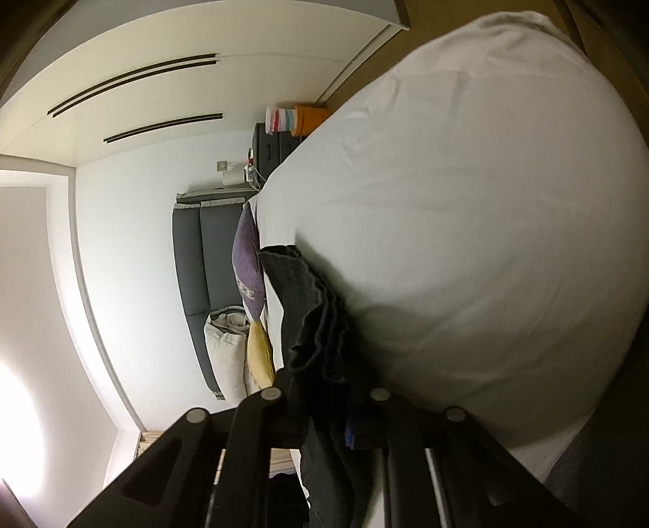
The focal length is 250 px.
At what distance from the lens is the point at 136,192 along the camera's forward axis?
1.54 metres

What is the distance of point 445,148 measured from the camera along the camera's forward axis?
0.08 metres

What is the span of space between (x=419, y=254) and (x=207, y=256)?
1.87m

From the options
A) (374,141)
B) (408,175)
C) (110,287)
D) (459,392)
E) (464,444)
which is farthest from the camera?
(110,287)

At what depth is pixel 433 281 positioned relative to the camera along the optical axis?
0.10 metres

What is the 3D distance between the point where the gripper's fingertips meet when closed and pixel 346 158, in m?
0.13

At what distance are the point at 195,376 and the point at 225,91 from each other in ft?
7.47

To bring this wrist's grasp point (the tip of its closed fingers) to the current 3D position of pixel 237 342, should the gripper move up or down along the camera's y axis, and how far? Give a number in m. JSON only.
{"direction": "down", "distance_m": 0.332}

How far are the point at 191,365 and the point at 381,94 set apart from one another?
239.8cm

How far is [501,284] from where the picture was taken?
6.6cm

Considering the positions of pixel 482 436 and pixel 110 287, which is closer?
pixel 482 436

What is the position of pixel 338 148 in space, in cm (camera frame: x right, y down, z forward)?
(1.2, -10.7, 18.2)

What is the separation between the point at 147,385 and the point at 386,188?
107.64 inches

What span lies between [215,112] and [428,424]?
1849 millimetres

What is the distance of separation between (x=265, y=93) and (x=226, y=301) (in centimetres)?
148.1

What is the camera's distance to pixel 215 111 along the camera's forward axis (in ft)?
4.15

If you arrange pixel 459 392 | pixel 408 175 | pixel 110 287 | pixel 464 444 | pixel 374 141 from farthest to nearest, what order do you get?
pixel 110 287 → pixel 374 141 → pixel 408 175 → pixel 459 392 → pixel 464 444

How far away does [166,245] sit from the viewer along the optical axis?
5.680 ft

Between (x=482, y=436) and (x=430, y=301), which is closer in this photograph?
(x=482, y=436)

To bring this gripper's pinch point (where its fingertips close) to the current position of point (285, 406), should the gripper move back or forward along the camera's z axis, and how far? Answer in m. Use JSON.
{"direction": "back", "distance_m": 0.044}

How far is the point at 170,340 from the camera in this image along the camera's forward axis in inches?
73.96

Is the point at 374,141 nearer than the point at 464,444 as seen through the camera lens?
No

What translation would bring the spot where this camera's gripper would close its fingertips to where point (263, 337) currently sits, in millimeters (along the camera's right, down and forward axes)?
(-262, 216, 933)

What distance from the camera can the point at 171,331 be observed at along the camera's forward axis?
186.8 cm

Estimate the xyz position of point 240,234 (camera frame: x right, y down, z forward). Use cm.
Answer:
(-32.7, -18.0, 94.5)

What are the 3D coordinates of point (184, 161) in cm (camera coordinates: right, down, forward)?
(-112.6, -96.2, 163.6)

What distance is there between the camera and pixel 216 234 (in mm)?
1716
